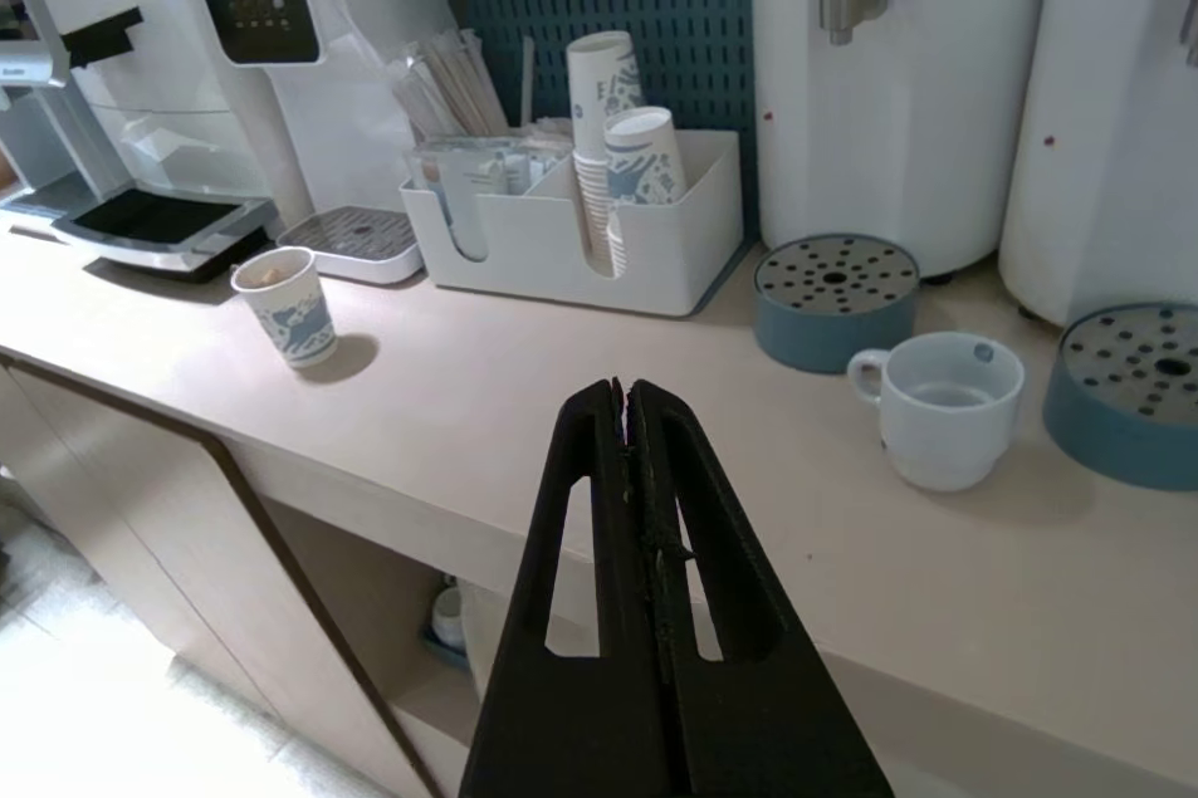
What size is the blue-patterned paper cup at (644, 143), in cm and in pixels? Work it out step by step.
True size ≈ 7.4 cm
Edge pixels: (642, 107), (648, 203)
Apparent size = √((648 − 642)² + (203 − 107)²) = 96 px
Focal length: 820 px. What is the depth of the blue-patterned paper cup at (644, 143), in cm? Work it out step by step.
Depth = focal length × true size ÷ apparent size = 820 × 7.4 ÷ 96 = 63.2 cm
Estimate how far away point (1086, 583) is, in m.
0.43
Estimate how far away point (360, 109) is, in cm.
80.2
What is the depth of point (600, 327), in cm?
70.4
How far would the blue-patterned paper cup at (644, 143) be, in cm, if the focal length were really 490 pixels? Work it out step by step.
Depth = focal length × true size ÷ apparent size = 490 × 7.4 ÷ 96 = 37.8 cm
